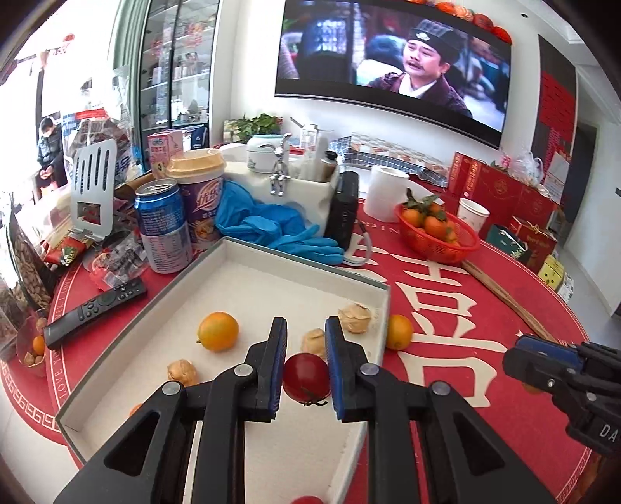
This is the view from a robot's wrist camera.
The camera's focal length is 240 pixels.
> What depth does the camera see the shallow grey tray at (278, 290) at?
Close to 27.2 centimeters.
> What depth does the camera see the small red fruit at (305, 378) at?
Close to 9.7 centimeters.
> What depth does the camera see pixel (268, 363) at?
Close to 8.3 centimeters.
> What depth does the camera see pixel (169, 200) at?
Close to 22.9 centimeters.
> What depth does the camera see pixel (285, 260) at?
Close to 27.4 centimeters.
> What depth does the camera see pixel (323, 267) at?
Close to 26.3 centimeters.
